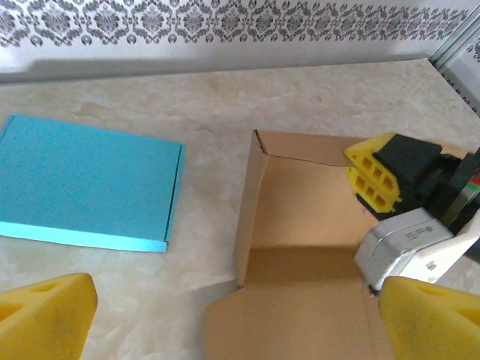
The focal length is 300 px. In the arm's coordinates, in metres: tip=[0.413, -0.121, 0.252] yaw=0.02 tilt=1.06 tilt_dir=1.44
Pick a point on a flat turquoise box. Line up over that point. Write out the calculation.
Flat turquoise box: pixel (86, 184)
Going straight down, the gripper lands at: (173, 346)
Offset right in the image ≈ -0.112 m
Offset up in the image ≈ 0.146 m
Image right, in the arm's axes = (cos(yaw), sin(yaw)) = (cos(0.02), sin(0.02)) = (1.000, 0.020)
Image up, in the arm's axes = (-sin(yaw), cos(yaw)) = (-0.020, 1.000)
Move = offset right · image right + offset up · image up = -0.112 · (1.000, 0.020) + 0.146 · (-0.020, 1.000) = (-0.115, 0.144) m
New position = tip + move = (0.413, -0.121) + (-0.115, 0.144) = (0.298, 0.023) m
Length of the move = √((-0.115)² + 0.144²) = 0.184 m
Lined up before the move (within 0.02 m)? 0.184 ≥ 0.02, so no
